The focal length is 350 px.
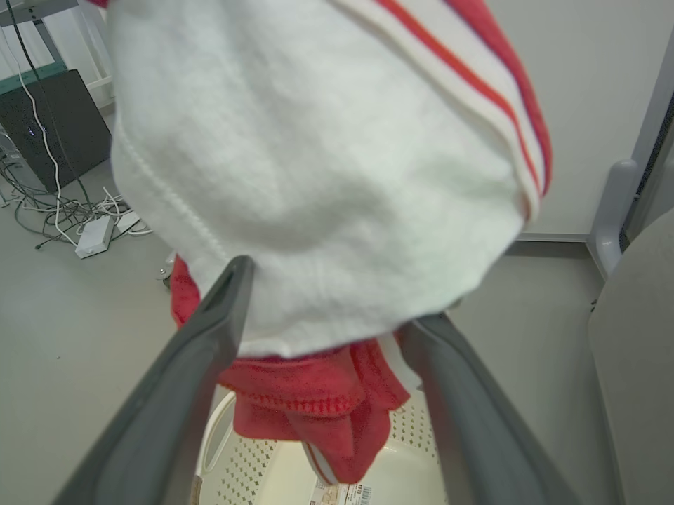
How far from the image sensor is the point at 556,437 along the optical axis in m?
0.496

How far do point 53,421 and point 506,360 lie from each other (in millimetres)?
863

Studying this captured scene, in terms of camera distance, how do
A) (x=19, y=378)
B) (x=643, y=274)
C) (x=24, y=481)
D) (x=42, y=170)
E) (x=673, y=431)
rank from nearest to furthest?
(x=673, y=431) < (x=643, y=274) < (x=24, y=481) < (x=19, y=378) < (x=42, y=170)

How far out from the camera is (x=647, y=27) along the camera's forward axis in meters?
0.468

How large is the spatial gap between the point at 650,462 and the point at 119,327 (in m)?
0.954

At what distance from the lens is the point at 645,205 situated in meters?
0.629

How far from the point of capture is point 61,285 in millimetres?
974

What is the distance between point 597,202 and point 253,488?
30.12 inches

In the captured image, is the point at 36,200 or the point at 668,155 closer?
the point at 668,155

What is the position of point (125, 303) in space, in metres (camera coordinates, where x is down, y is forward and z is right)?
(0.134, 0.868, -0.557)

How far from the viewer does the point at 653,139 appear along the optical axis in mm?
560

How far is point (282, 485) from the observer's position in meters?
0.484

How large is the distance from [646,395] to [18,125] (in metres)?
2.126

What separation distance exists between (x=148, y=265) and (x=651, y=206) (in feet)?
3.925

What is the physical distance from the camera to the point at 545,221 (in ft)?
2.298

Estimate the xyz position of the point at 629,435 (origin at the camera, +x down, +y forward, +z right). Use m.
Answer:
(0.184, 0.339, 0.293)

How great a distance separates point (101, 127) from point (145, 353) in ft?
5.836

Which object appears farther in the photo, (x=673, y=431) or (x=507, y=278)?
(x=507, y=278)

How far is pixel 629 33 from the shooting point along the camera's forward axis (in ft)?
1.569

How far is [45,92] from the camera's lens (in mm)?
1535

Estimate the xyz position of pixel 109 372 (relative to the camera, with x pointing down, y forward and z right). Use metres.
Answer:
(0.257, 0.703, -0.489)

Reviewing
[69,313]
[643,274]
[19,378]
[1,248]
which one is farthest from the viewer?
[1,248]

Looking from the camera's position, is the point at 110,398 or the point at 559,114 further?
the point at 110,398
